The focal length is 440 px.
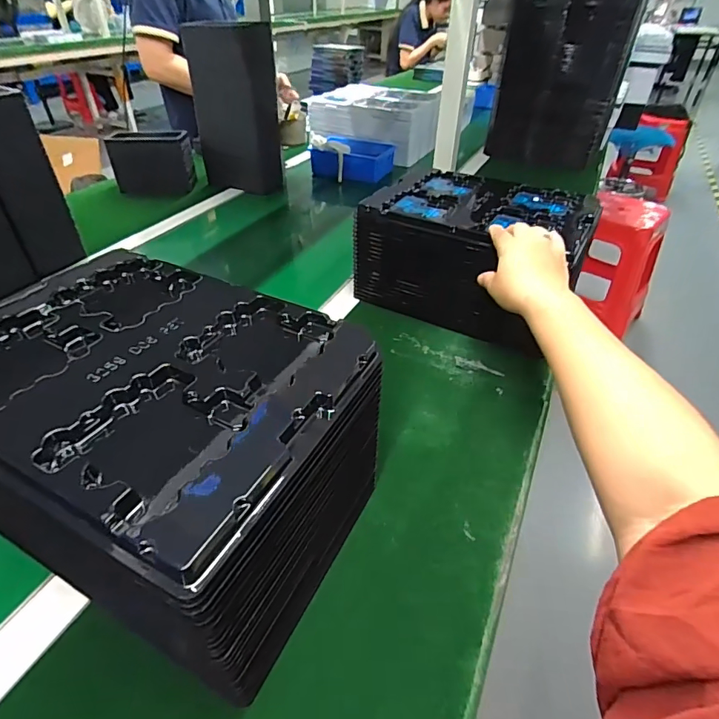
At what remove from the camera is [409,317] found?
674 mm

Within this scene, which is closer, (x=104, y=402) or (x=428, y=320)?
(x=104, y=402)

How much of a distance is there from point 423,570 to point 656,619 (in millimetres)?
181

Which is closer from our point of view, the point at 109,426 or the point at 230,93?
the point at 109,426

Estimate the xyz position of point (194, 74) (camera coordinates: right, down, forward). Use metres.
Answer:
(-0.359, -0.620, 0.964)

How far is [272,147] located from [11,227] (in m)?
0.57

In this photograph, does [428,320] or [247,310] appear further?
[428,320]

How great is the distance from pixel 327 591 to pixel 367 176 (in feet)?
3.26

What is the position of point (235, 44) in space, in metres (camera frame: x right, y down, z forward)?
(-0.250, -0.634, 0.891)

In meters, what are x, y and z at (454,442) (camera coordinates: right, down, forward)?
(0.104, 0.091, 0.485)

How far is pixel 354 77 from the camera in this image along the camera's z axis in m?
1.67

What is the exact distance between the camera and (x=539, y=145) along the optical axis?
165.2cm

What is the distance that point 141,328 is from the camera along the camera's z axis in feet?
1.07

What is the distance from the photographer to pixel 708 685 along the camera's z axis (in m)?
0.20

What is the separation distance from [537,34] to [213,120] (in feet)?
3.79

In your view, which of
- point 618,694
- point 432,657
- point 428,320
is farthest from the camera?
point 428,320

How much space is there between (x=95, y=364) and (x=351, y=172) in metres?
0.96

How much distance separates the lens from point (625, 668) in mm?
238

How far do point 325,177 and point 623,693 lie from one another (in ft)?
3.73

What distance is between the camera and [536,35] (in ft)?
4.81

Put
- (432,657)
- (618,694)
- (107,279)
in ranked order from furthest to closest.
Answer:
(107,279), (432,657), (618,694)

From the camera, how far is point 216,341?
34.3 centimetres

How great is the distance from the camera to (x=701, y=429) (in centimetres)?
30.1
